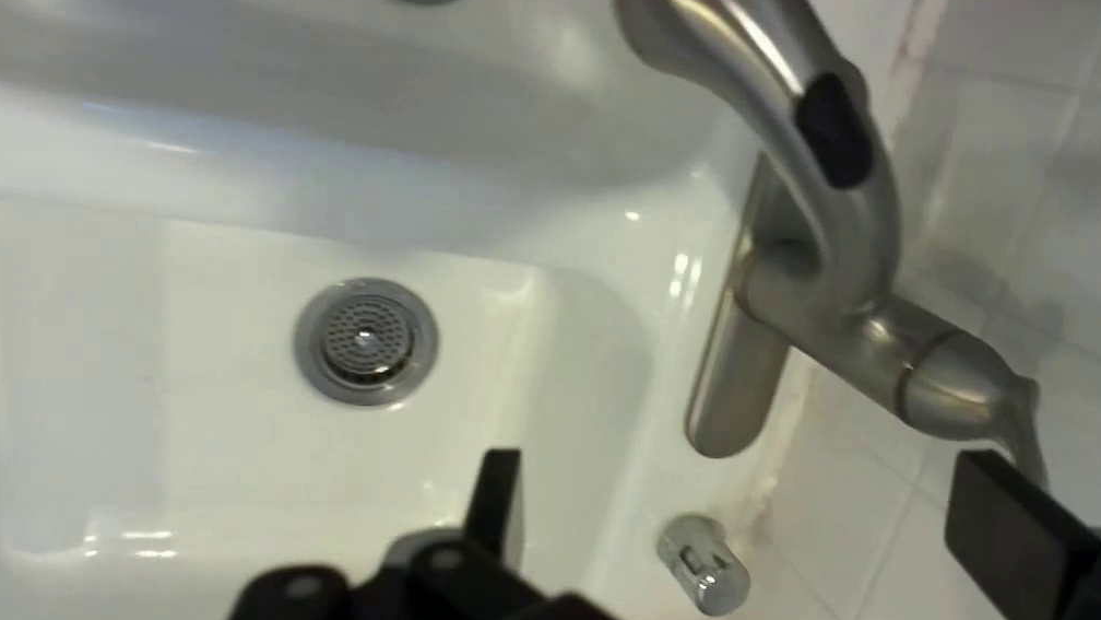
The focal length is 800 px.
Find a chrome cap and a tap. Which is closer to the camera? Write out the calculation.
Chrome cap: at (706, 566), depth ≈ 53.4 cm
Tap: at (867, 250), depth ≈ 30.6 cm
Comparison: 30.6 < 53.4
Closer to the camera: tap
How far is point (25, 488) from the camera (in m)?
0.62
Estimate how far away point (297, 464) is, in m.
0.69
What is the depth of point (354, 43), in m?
0.55
